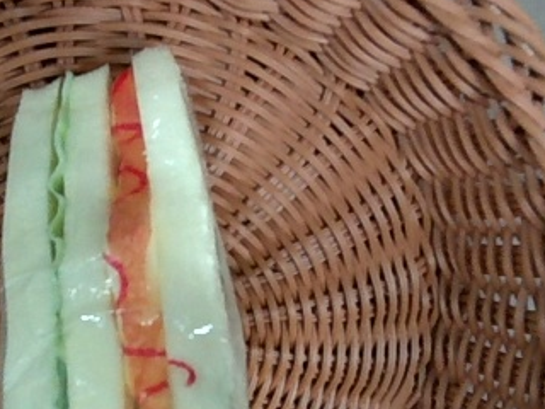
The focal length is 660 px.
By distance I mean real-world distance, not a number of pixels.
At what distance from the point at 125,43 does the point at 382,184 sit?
0.092 m

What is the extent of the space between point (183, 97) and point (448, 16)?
0.067 metres

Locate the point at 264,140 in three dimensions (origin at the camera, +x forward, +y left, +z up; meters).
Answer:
(0.203, 0.003, 0.020)

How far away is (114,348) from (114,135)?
2.14 inches

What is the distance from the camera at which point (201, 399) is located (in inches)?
5.36

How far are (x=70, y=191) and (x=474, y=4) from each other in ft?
0.352

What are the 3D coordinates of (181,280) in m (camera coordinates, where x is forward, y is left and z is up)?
(0.145, 0.020, -0.017)

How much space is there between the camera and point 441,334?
23.3cm

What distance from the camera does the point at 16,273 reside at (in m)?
0.150

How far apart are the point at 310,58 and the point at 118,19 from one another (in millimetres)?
58

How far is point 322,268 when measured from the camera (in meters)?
0.219

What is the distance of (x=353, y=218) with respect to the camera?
215 millimetres

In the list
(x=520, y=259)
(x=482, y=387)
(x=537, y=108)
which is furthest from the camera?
(x=482, y=387)

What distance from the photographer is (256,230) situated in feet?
0.697

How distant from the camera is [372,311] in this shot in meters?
0.225

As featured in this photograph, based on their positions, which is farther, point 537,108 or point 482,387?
point 482,387

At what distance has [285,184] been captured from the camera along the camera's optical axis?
208mm

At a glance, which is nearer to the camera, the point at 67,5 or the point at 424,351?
the point at 67,5

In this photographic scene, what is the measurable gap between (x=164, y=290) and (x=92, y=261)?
0.018 m

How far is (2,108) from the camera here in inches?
7.47

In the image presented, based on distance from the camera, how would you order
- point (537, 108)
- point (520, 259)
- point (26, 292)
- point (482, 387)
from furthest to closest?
1. point (482, 387)
2. point (520, 259)
3. point (537, 108)
4. point (26, 292)

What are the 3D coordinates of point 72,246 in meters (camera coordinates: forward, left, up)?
(0.150, 0.046, -0.010)
